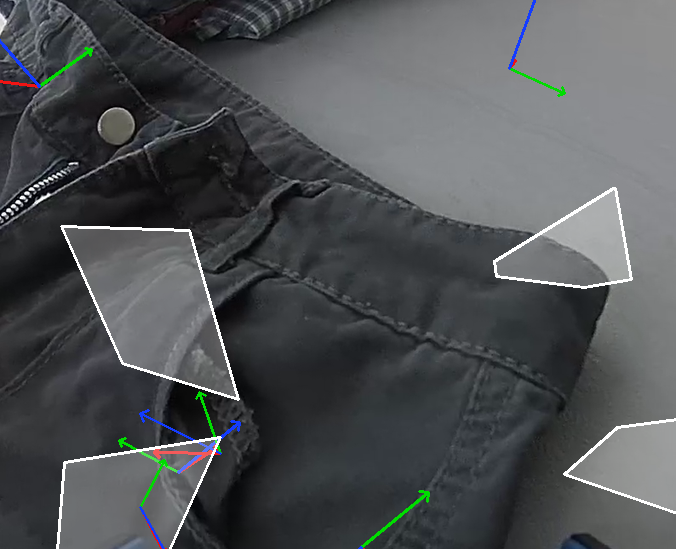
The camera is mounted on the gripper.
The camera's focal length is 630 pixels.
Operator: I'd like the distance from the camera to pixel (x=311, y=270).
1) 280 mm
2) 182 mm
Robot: 2
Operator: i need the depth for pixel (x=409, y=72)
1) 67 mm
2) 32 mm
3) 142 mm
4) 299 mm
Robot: 4
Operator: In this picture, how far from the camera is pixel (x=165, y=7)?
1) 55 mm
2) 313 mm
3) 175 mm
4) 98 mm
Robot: 2
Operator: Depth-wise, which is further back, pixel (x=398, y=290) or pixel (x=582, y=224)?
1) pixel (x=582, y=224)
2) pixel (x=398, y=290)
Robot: 1
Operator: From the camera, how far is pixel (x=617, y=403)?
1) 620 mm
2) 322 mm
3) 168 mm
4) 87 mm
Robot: 3
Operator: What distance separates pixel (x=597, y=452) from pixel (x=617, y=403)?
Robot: 18 mm.
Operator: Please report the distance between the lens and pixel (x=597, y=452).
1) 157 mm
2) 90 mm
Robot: 1
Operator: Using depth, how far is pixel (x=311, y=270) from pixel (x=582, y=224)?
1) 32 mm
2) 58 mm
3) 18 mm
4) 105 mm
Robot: 4
